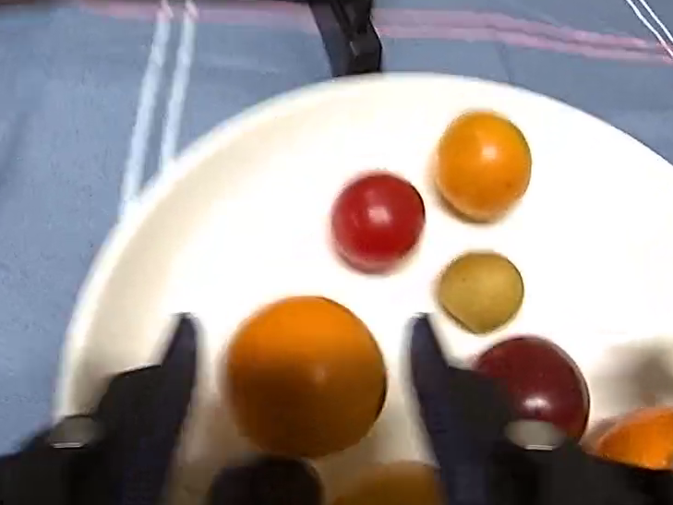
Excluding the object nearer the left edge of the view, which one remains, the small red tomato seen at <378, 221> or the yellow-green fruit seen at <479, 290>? the yellow-green fruit
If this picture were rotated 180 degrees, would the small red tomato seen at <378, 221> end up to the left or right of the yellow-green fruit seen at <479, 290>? right
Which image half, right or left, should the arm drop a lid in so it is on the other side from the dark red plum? left
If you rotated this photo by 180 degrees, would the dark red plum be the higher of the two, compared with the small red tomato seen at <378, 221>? yes
